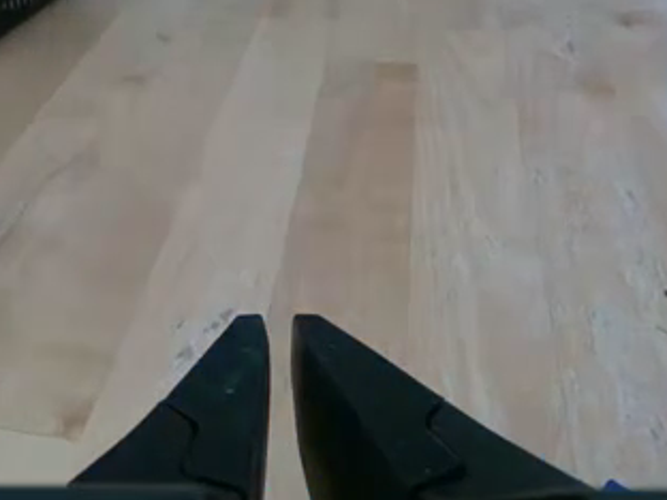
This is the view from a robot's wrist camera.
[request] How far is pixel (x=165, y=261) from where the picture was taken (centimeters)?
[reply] 26 cm
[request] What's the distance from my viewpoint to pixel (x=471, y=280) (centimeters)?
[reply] 26 cm
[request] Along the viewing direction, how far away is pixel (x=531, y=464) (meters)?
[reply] 0.07 m
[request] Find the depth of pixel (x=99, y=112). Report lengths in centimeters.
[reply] 33 cm
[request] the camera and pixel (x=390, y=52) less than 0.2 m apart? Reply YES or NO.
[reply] NO
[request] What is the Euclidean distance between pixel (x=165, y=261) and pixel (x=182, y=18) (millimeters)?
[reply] 220 mm
